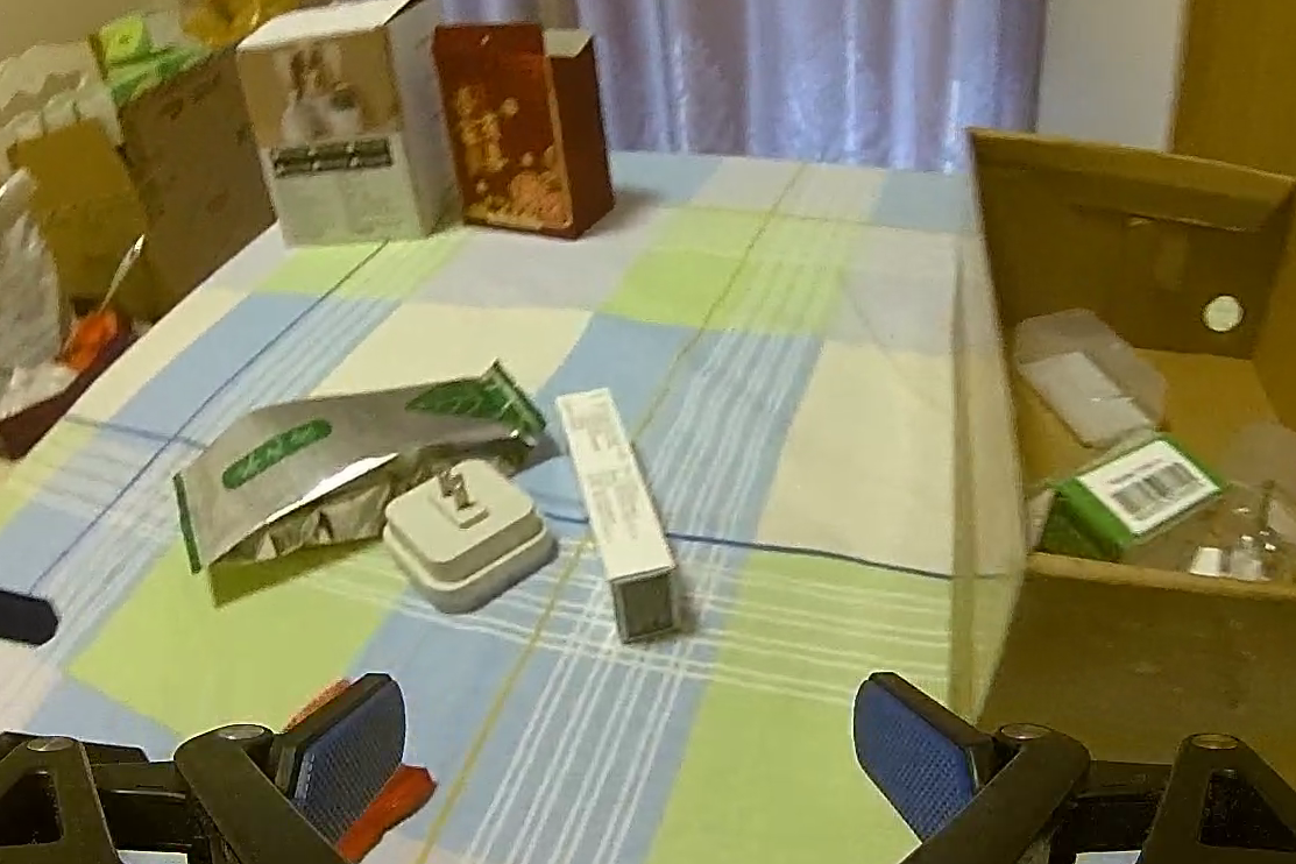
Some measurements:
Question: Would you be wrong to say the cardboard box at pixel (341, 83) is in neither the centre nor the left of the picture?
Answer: yes

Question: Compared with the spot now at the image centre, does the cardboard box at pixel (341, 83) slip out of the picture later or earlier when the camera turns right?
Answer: earlier

